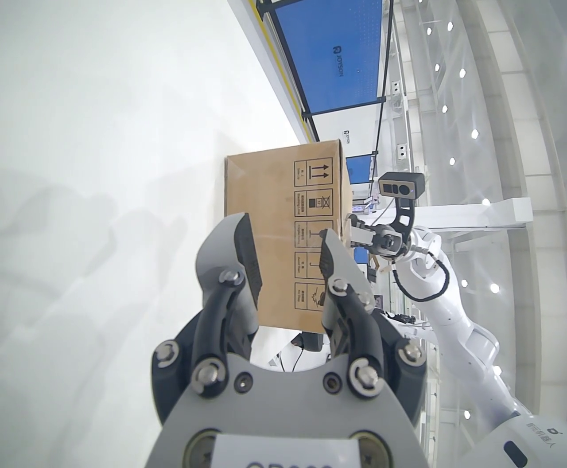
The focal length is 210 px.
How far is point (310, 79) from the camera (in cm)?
247.3
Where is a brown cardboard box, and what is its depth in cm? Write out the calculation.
Pixel: (294, 192)
Endpoints: (280, 148), (307, 330)
Size in pixels = sqrt((307 - 280)^2 + (330 - 148)^2) = 184 px
True size ≈ 23.2 cm
Depth = focal length * true size / size in pixels = 210 * 23.2 / 184 = 26.5 cm
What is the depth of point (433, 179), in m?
6.379
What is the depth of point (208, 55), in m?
0.267
